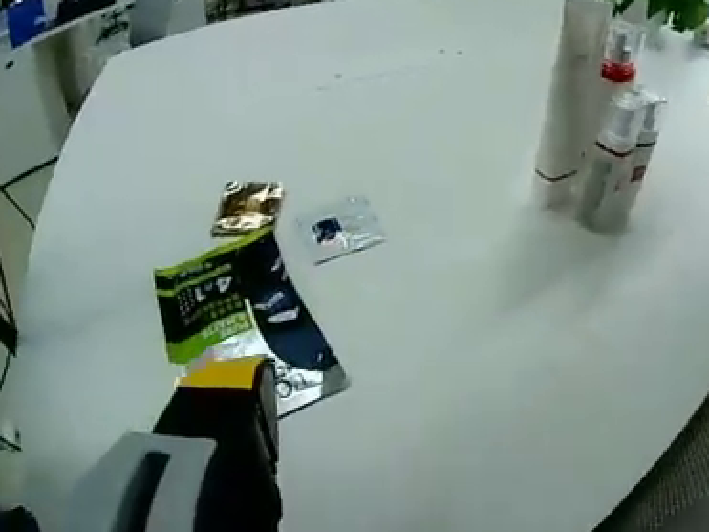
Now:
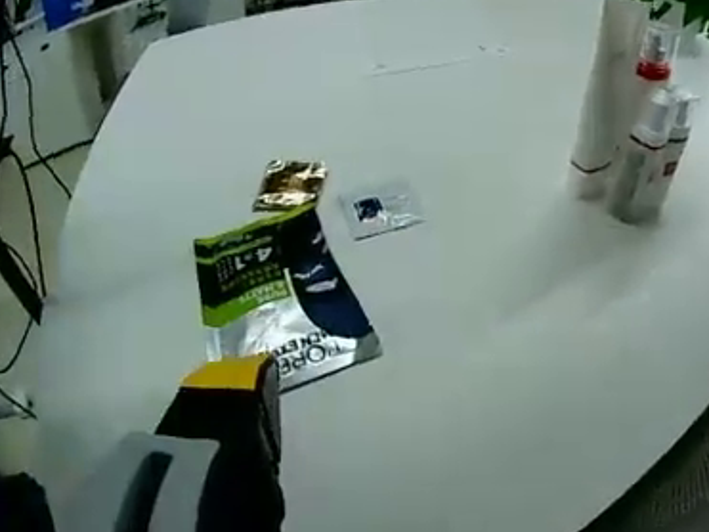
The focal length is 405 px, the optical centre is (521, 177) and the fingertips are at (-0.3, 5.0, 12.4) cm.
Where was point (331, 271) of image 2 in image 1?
[292, 299]
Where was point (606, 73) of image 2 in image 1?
[569, 75]
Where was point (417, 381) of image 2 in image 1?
[387, 412]
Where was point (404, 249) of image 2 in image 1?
[365, 272]
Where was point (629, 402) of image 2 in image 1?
[607, 421]
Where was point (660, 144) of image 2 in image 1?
[627, 150]
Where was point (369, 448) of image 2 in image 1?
[345, 483]
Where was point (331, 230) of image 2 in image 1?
[290, 255]
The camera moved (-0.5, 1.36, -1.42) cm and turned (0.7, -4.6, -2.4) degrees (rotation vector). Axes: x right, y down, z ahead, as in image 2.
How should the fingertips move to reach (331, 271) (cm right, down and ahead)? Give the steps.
Same point in image 1: (292, 299)
Lens distortion: too large to triangulate
Depth ≈ 27.0 cm
Right of the camera ≈ -14.0 cm
Down from the camera ≈ 6.9 cm
From the fingertips = (right, down, depth) - fingertips = (-14.0, 6.9, 27.0) - (-0.3, 5.0, 12.4) = (-13.7, 1.9, 14.6) cm
Between the fingers? no
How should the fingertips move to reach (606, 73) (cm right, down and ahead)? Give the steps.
Same point in image 1: (569, 75)
Lens distortion: too large to triangulate
Depth ≈ 31.7 cm
Right of the camera ≈ 6.9 cm
Down from the camera ≈ -8.4 cm
From the fingertips = (right, down, depth) - fingertips = (6.9, -8.4, 31.7) - (-0.3, 5.0, 12.4) = (7.2, -13.4, 19.3) cm
Between the fingers? no
